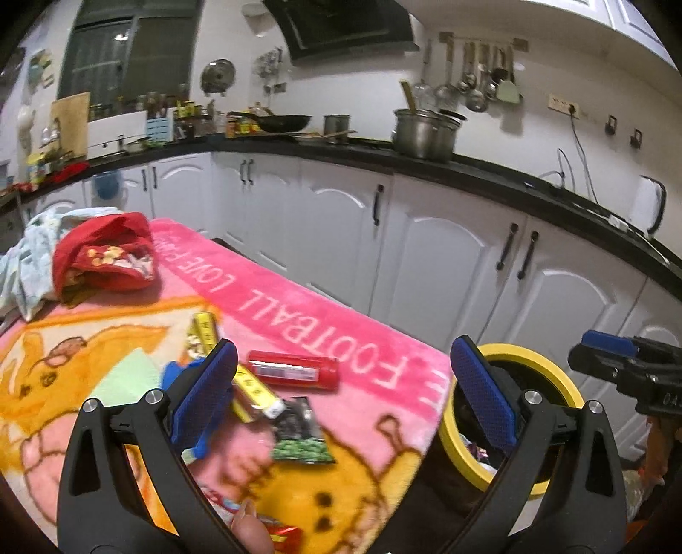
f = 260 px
The camera sees the point at (293, 190) at a depth of 1.01 meters.
Along the camera's viewing axis, the point at (419, 299) is 0.79 meters out.
The distance between the lens and the point at (298, 88) is 1.48 meters.
The z-distance from the camera to the point at (249, 74) is 1.67 meters.
The picture puts the point at (240, 251) at a depth of 1.50 meters.
